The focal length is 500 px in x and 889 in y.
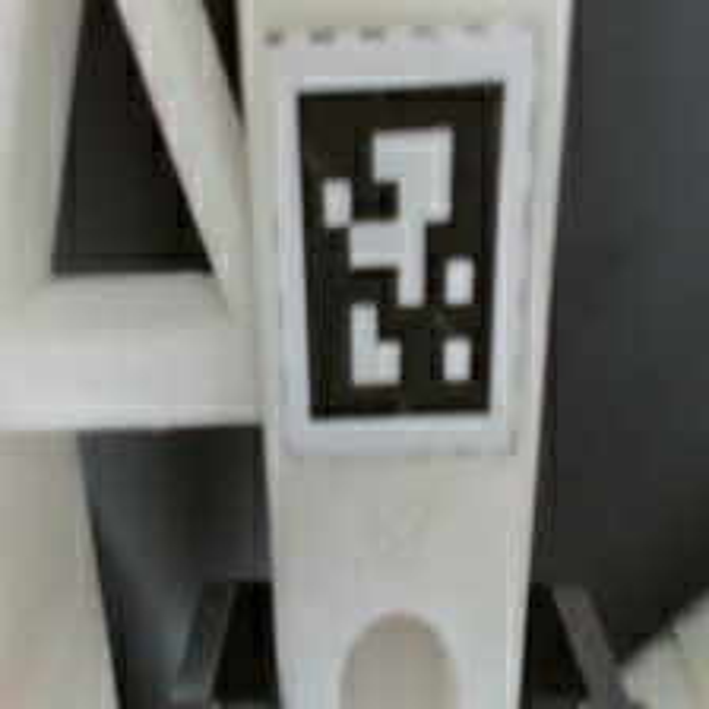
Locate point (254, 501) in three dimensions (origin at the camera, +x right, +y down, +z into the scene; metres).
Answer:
(-0.028, 0.023, 0.132)

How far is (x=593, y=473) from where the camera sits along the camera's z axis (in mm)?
127

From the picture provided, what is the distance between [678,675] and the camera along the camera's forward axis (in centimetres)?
13.0

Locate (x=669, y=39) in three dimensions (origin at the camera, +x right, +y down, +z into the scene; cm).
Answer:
(6.4, -3.6, 10.4)

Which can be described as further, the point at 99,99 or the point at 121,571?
the point at 121,571

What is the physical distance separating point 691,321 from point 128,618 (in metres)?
0.152

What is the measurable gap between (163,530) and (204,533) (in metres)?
0.011

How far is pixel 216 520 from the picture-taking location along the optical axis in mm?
134

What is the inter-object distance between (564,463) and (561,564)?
0.017 meters

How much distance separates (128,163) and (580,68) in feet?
0.333

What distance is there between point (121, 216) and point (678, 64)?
125mm

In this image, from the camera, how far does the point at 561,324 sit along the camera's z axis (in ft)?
0.389

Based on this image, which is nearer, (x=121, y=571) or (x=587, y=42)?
(x=587, y=42)

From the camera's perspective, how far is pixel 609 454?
0.125m

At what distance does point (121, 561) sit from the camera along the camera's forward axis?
0.137 metres

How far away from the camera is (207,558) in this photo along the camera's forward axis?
13.6 centimetres

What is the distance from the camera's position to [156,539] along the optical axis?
0.136 m

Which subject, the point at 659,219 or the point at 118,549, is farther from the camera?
the point at 118,549

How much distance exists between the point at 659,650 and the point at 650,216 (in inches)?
2.68

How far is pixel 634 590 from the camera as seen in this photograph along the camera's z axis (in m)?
0.133

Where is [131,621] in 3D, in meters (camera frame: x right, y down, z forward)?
(-0.064, 0.043, 0.141)
